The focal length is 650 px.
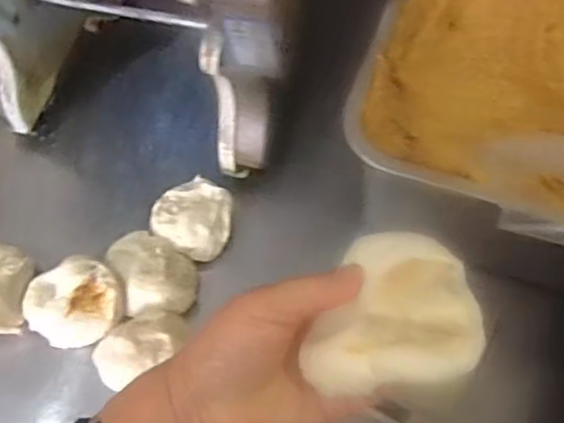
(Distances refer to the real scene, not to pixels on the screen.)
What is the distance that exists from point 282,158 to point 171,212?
134mm

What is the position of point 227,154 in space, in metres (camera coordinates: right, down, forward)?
(-0.050, -0.052, 0.593)

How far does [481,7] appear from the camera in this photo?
0.533 meters

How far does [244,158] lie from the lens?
0.592 meters

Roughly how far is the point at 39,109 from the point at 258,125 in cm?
24.2

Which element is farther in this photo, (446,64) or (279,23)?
(446,64)

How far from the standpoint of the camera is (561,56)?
0.494 metres

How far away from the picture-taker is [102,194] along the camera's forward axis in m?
0.654

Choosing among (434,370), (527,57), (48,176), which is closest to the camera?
(434,370)

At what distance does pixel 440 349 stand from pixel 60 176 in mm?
483

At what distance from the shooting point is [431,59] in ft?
1.791

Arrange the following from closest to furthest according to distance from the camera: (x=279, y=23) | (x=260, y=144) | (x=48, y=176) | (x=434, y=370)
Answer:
(x=434, y=370)
(x=279, y=23)
(x=260, y=144)
(x=48, y=176)

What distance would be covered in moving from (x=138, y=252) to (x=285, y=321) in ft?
0.933

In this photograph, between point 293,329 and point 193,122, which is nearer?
point 293,329

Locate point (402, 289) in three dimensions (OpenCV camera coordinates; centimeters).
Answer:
(5.6, 3.6, 30.1)

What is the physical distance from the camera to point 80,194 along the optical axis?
0.656 metres

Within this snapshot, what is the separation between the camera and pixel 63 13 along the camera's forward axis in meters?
0.646

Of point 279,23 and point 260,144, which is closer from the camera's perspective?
point 279,23

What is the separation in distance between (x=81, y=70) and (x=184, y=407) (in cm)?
50.0

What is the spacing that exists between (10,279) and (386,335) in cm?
38.6

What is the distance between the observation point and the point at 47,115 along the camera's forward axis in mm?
677

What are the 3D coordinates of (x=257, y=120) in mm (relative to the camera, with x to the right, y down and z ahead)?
(-21, -79, 567)

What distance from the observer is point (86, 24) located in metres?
0.735
